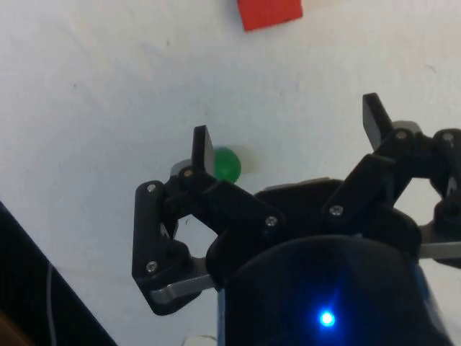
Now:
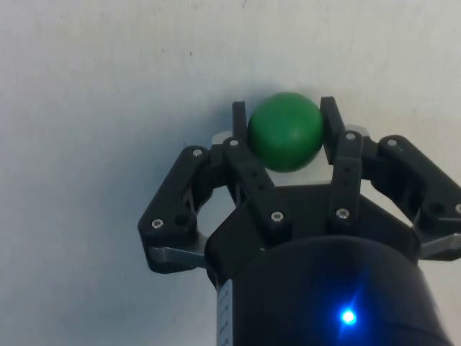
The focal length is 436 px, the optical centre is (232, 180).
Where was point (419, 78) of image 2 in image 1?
[309, 129]
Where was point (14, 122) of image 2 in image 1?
[111, 184]
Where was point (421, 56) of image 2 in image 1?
[305, 120]
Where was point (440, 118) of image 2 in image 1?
[331, 146]
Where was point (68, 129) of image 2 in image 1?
[137, 183]
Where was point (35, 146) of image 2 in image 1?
[123, 193]
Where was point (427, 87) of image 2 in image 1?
[316, 133]
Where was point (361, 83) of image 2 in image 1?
[279, 137]
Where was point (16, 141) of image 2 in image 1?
[114, 192]
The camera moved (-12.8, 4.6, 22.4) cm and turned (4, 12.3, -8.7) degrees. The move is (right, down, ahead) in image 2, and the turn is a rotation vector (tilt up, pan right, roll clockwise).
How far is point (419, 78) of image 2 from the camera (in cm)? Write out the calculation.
In image 1: (309, 129)
Lens distortion: small
With the camera's turn undone = (309, 129) rotated by (-4, -12.3, 8.7) degrees = (219, 165)
Parallax in x = 219 - 419 = -200 px
Pixels from centre = 219 - 232 = -13 px
Depth = (focal length · move right - pixels from centre · move ahead) / parallax = (436 · (-12.8) - (-13) · 22.4) / (-200) = (-5580.8 - (-291.2)) / (-200) = -5289.6 / (-200) = 26.4 cm
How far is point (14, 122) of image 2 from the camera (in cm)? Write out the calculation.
In image 1: (111, 184)
Lens distortion: small
With the camera's turn undone = (111, 184) rotated by (-4, -12.3, 8.7) degrees = (1, 189)
Parallax in y = 189 - 122 = 67 px
Pixels from centre = 189 - 180 = 9 px
Depth = (focal length · move down - pixels from centre · move ahead) / parallax = (436 · 4.6 - 9 · 22.4) / 67 = (2005.6 - 201.6) / 67 = 1804 / 67 = 26.9 cm
